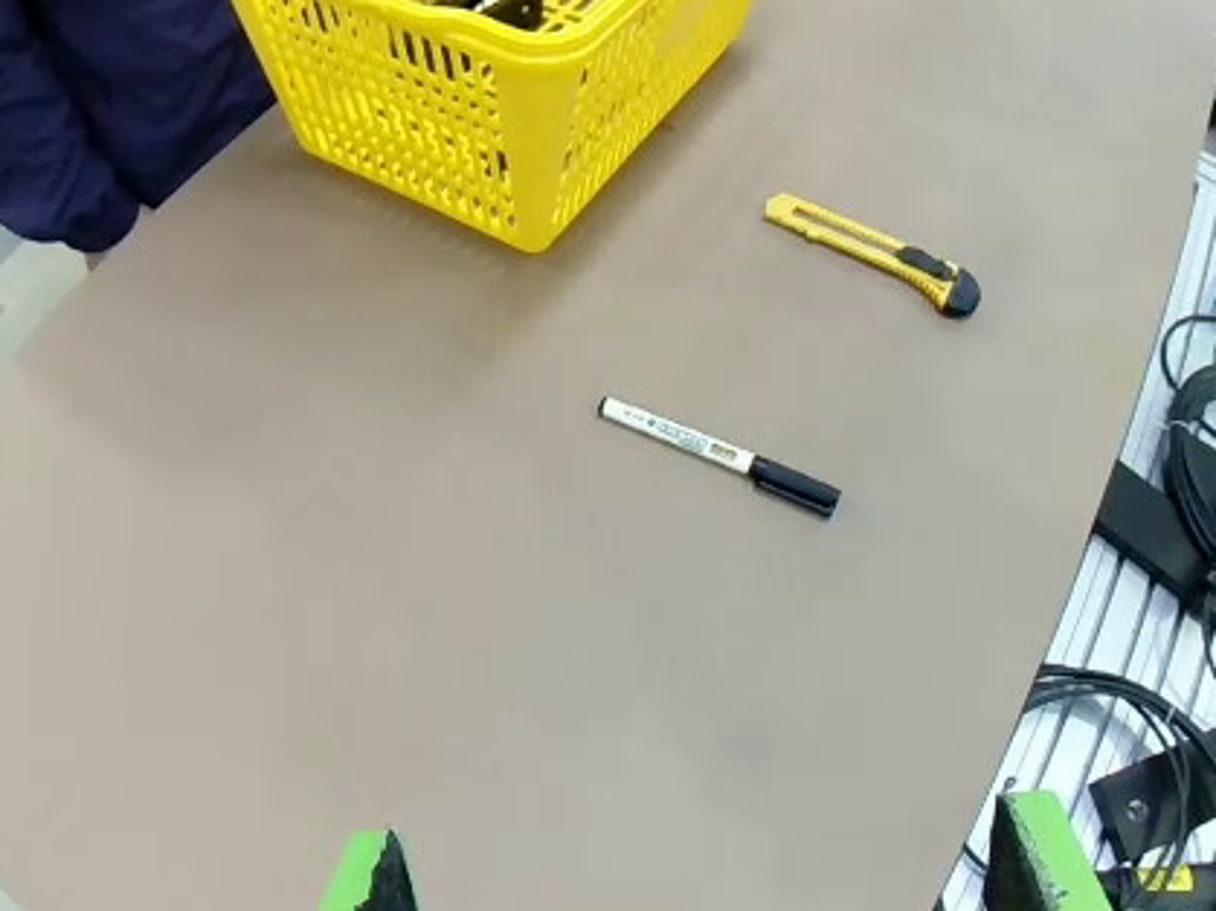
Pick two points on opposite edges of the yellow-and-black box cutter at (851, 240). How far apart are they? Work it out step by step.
Physical size ~ 14.3 cm
Edge pixels: (771, 201), (976, 303)
Size in pixels = sqrt((976 - 771)**2 + (303 - 201)**2) = 229 px
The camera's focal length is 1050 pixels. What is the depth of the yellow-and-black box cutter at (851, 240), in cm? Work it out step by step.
Distance from the camera = focal length * physical size / size in pixels = 1050 * 14.3 / 229 = 65.6 cm
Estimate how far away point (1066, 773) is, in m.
0.636
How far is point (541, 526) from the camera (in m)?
0.533
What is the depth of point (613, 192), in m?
0.643
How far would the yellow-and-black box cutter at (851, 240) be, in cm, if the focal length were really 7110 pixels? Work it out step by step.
Distance from the camera = focal length * physical size / size in pixels = 7110 * 14.3 / 229 = 444.0 cm
